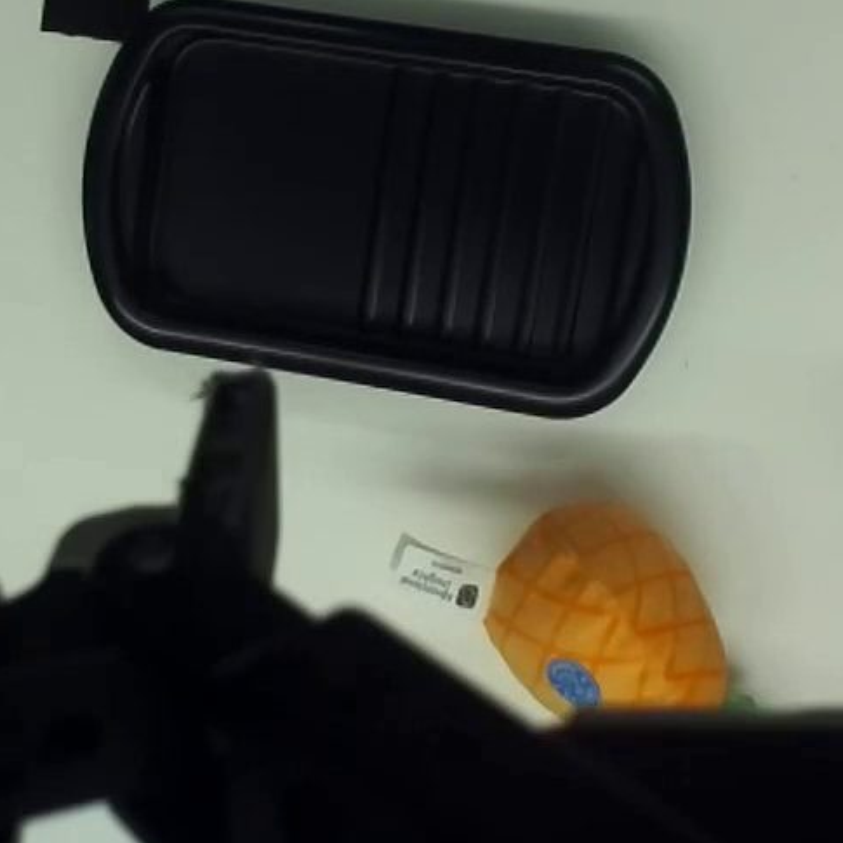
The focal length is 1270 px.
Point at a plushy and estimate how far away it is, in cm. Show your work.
Location: (607, 609)
Edges: (485, 611), (705, 601)
Apparent size = √((705 − 485)² + (611 − 601)²) = 220 px
True size ≈ 8.6 cm
Depth = focal length × true size / apparent size = 1270 × 8.6 / 220 = 49.6 cm
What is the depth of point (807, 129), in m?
0.536
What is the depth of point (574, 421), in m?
0.564
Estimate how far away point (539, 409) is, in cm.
53.5
